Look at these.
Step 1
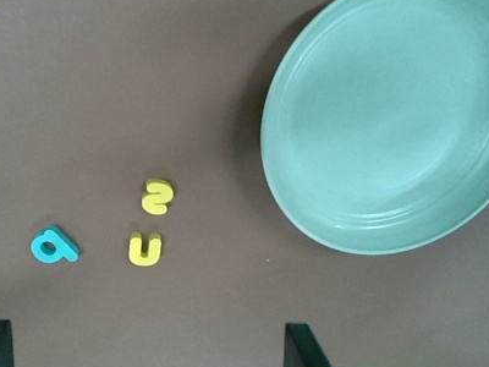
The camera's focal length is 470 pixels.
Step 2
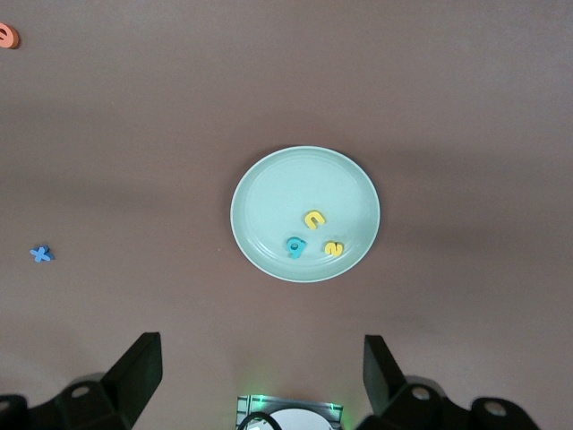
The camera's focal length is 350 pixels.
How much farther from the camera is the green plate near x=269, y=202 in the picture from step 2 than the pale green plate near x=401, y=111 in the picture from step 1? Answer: 0.140 m
